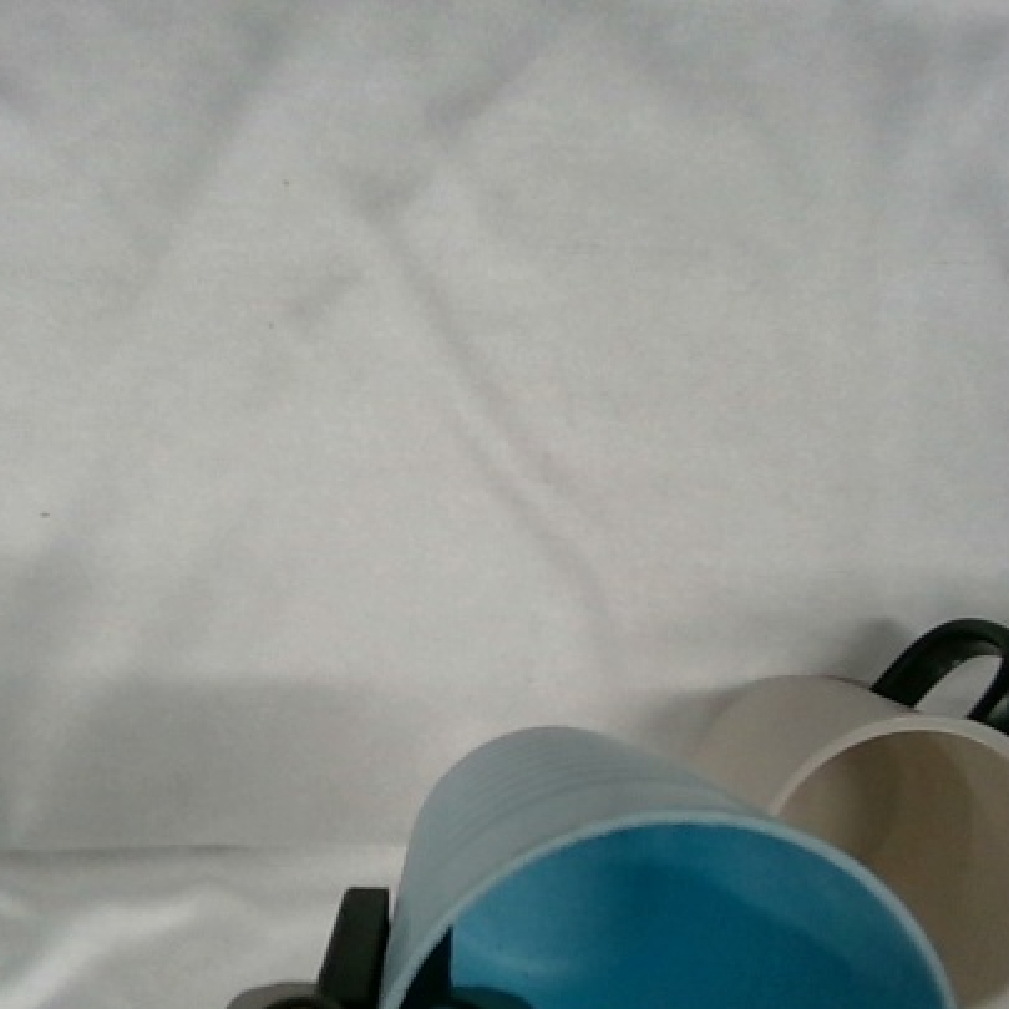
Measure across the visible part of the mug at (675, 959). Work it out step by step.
Real size ≈ 7.9 cm
Endpoints: (385, 962), (936, 957)
Size in the image = √((936 - 385)² + (962 - 957)²) = 551 px
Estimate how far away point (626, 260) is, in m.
0.330
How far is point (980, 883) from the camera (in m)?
0.287
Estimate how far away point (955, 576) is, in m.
0.344
